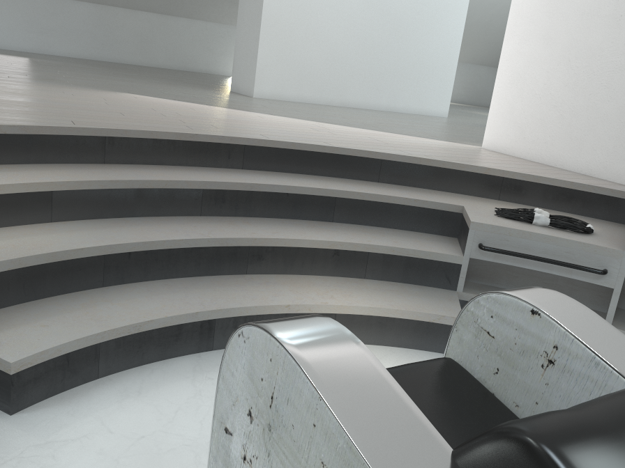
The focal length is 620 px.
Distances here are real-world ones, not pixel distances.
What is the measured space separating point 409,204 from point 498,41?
11.5m

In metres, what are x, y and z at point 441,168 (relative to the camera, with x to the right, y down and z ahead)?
(0.73, -0.37, 3.49)

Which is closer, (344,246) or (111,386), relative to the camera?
(111,386)

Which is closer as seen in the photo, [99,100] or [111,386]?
[111,386]

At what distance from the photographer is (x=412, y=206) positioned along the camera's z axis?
320 centimetres

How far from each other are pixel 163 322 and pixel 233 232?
0.66 metres

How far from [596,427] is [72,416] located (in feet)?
5.09

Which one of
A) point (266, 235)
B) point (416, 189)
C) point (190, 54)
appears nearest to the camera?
point (266, 235)

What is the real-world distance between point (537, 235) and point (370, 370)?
1998 mm

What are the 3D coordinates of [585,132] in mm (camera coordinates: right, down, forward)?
(1652, -614, 3734)

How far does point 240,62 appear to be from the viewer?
22.5 feet

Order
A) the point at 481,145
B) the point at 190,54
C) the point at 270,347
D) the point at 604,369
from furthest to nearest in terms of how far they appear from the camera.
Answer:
the point at 190,54 > the point at 481,145 > the point at 604,369 > the point at 270,347

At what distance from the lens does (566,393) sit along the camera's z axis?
1352 mm

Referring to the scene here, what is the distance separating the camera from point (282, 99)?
6.71 m

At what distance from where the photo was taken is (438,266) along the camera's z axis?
115 inches

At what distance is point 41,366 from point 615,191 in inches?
113

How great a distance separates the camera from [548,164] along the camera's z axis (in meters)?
3.98

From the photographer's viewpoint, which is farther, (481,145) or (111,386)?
(481,145)

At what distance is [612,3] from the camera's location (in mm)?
3565

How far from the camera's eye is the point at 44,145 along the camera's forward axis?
2.79 m

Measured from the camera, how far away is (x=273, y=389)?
108 cm

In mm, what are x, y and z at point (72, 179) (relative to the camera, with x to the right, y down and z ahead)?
(-1007, -230, 2595)

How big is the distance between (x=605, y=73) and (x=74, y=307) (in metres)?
3.16
